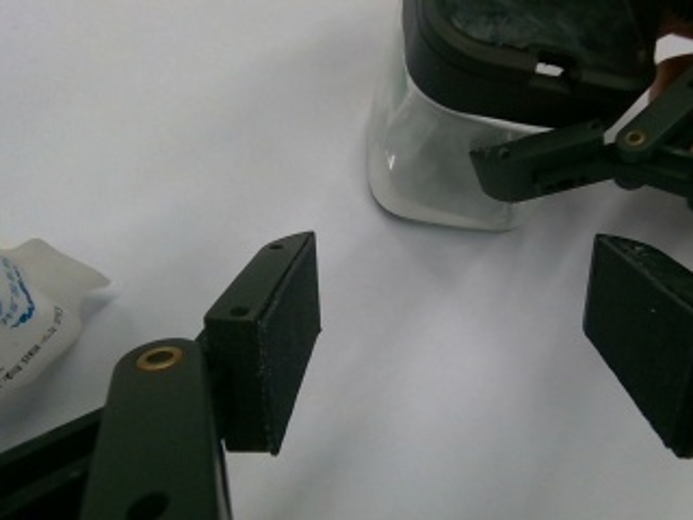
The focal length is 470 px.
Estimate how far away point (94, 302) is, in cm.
15.1
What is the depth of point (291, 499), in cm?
13.9
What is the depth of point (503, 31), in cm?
13.0
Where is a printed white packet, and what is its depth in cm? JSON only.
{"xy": [20, 287], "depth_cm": 11.3}
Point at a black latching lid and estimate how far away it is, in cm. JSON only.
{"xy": [533, 61], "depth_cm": 13.0}
